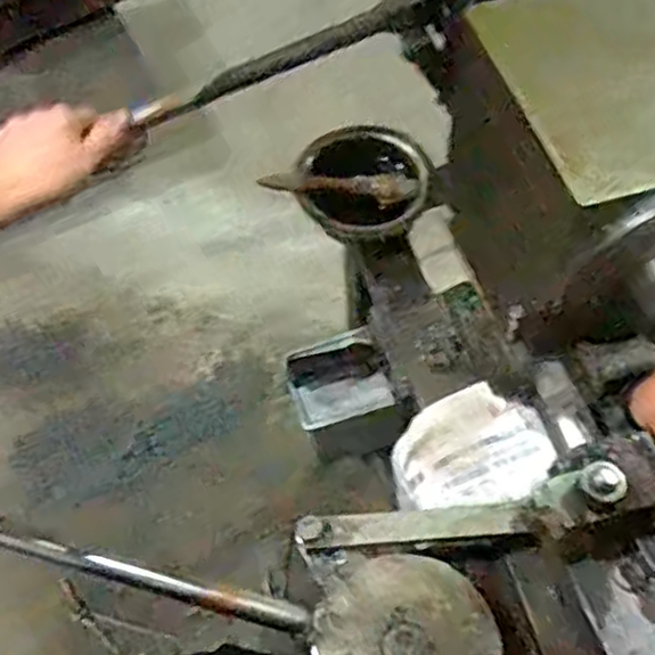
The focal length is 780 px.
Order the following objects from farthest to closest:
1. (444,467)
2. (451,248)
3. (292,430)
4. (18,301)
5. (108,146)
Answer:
(18,301)
(292,430)
(451,248)
(444,467)
(108,146)

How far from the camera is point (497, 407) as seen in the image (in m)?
0.645

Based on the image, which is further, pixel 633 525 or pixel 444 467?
pixel 444 467

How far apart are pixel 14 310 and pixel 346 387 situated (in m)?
1.072

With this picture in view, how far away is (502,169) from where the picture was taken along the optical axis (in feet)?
2.284

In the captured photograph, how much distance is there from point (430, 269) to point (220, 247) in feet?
3.295

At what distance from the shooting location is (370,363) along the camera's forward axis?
75.2 cm

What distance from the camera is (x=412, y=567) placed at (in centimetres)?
45.1

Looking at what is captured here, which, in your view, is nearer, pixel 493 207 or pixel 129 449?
pixel 493 207

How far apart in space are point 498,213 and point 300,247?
0.974 m

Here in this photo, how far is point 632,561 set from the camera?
1.352ft

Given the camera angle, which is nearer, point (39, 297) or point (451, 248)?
point (451, 248)

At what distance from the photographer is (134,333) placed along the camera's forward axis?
63.03 inches

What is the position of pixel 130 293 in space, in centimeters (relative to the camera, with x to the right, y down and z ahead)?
(-41.6, -7.2, 162.7)

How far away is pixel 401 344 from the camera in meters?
0.746

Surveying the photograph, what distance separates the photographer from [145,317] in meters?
1.615

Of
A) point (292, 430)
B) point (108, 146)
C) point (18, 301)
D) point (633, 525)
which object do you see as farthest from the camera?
point (18, 301)

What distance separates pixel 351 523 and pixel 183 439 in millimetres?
1076

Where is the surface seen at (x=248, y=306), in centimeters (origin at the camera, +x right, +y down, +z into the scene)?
(-16.2, -4.2, 159.0)

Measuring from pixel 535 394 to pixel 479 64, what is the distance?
0.933ft

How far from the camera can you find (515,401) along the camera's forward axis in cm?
63.9

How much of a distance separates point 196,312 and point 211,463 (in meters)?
0.328

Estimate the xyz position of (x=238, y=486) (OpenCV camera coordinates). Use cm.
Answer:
(-16.2, 29.0, 141.3)
